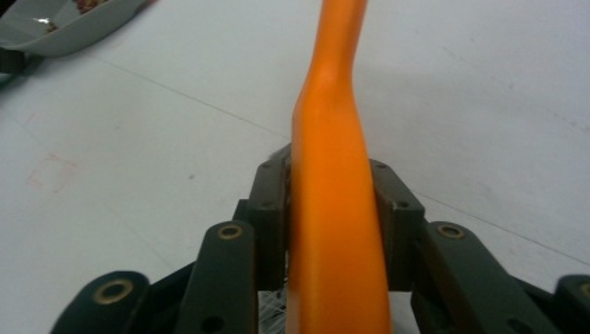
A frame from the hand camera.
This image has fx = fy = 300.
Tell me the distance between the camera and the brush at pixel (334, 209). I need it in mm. 78 mm.
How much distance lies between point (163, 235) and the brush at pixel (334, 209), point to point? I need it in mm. 127 mm.
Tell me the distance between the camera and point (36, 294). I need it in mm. 178 mm.
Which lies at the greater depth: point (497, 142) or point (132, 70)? Point (132, 70).
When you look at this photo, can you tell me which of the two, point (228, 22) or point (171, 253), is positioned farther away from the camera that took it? Point (228, 22).
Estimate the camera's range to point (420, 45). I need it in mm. 174 mm.
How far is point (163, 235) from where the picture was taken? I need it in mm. 169 mm.
